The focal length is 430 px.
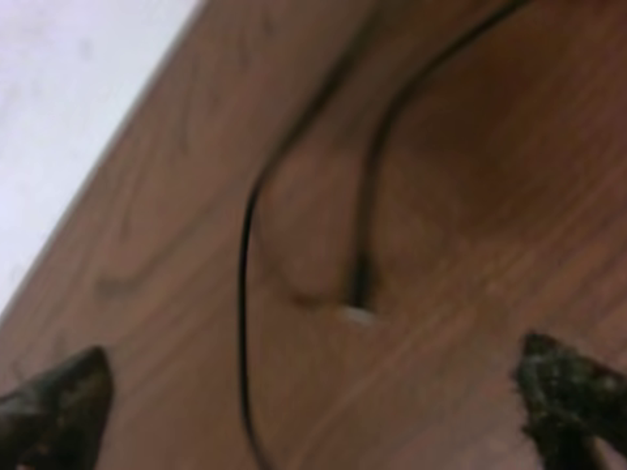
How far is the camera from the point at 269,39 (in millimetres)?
227

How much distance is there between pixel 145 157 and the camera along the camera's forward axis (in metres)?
0.270

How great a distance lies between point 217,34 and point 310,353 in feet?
0.614

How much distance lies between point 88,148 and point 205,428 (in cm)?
20.1

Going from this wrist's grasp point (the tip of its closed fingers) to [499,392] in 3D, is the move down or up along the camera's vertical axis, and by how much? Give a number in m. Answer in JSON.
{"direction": "down", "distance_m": 0.027}

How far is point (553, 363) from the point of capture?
0.278ft

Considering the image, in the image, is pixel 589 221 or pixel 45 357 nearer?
pixel 589 221

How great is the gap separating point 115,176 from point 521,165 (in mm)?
246

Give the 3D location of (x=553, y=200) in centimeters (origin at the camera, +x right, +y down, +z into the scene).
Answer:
(9.0, -1.3, 16.1)

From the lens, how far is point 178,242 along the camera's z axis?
253 millimetres

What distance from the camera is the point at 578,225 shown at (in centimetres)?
15.7

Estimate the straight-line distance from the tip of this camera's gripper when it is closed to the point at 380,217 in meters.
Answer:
0.112

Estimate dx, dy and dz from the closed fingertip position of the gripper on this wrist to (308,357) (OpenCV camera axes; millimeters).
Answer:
(0, 25, 113)

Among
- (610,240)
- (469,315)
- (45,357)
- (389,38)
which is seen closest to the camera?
(610,240)

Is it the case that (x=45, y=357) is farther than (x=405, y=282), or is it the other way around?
(x=45, y=357)

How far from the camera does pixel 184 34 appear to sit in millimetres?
259

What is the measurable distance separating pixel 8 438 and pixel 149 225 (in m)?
0.213

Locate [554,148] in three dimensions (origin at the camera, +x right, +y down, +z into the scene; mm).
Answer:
(91, -33, 161)

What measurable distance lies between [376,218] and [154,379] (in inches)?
6.73

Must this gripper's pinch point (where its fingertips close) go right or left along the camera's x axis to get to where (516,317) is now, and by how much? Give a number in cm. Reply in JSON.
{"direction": "right", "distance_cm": 8.1}

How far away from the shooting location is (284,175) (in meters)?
0.219

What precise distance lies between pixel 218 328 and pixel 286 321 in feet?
0.148

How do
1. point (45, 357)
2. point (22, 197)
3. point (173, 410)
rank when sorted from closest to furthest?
point (173, 410), point (22, 197), point (45, 357)

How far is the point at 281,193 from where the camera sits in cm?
21.9

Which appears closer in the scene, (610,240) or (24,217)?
(610,240)

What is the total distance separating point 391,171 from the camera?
19.1 cm

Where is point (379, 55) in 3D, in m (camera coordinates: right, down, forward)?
(0.030, -0.083, 0.196)
